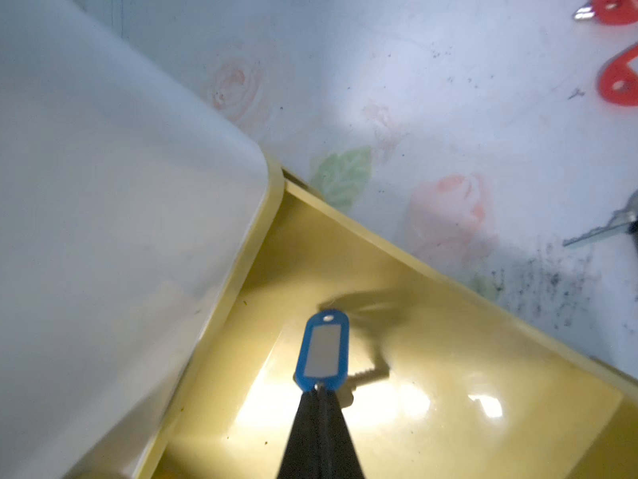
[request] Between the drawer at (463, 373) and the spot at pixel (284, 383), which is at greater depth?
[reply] the spot at pixel (284, 383)
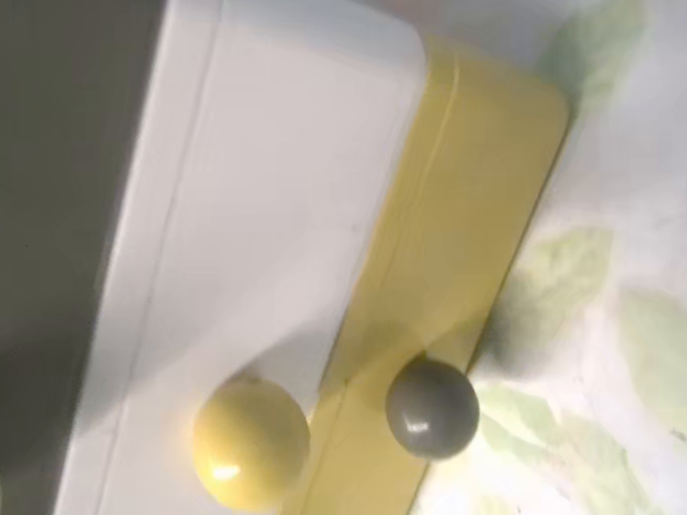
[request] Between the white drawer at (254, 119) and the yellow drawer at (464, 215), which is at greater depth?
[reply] the yellow drawer
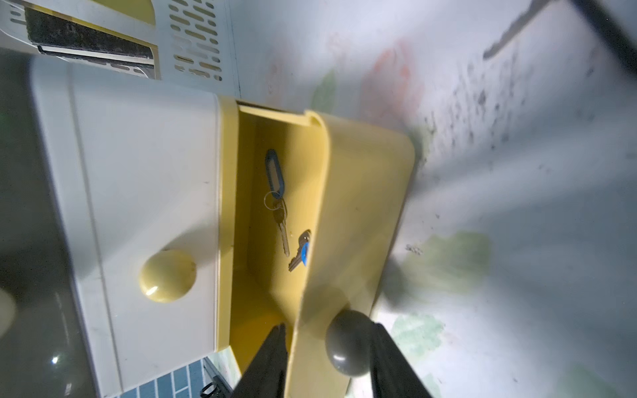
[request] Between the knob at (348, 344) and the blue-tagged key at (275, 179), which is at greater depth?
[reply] the blue-tagged key
